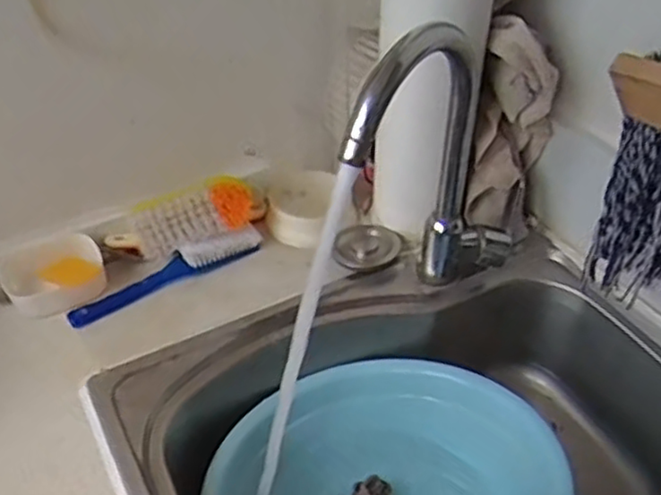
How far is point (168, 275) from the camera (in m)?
0.768
